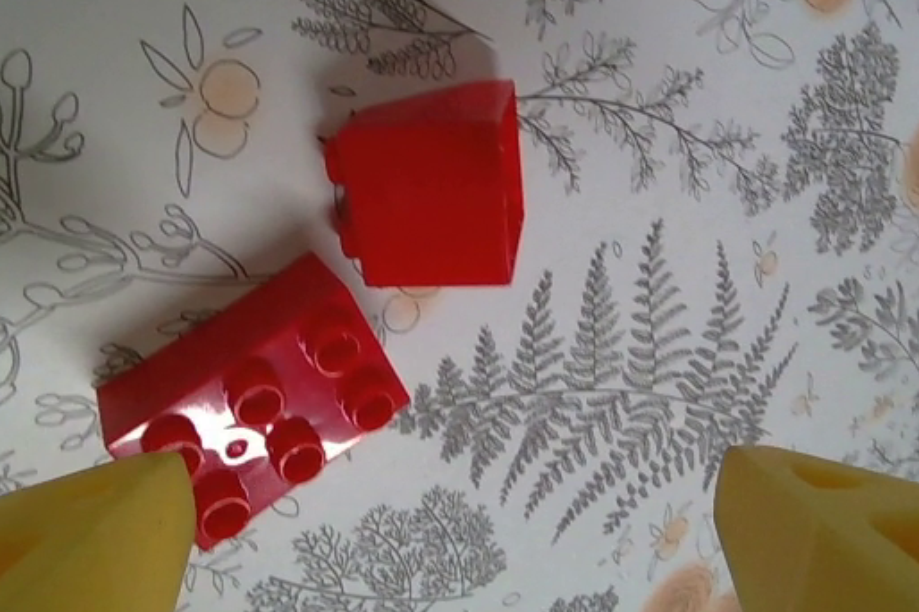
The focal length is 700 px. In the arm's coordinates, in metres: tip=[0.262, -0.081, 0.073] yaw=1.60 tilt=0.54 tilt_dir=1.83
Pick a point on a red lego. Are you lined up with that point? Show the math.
Red lego: at (261, 394)
Spot straight below the gripper: (343, 354)
Offset right in the picture ≈ -0.015 m
Offset up in the picture ≈ -0.005 m
Picture right, in the arm's axes = (cos(yaw), sin(yaw)) = (cos(1.60), sin(1.60)) = (-0.029, 1.000)
Picture up, in the arm's axes = (-sin(yaw), cos(yaw)) = (-1.000, -0.029)
Move = offset right × picture right + offset up × picture up = -0.015 × (-0.029, 1.000) + (-0.005) × (-1.000, -0.029) = (0.005, -0.015) m
Target = tip + move = (0.262, -0.081) + (0.005, -0.015) = (0.267, -0.096) m
Length of the move = √(0.005² + (-0.015)²) = 0.016 m
Lined up (within 0.02 m)? 0.016 < 0.02, so yes
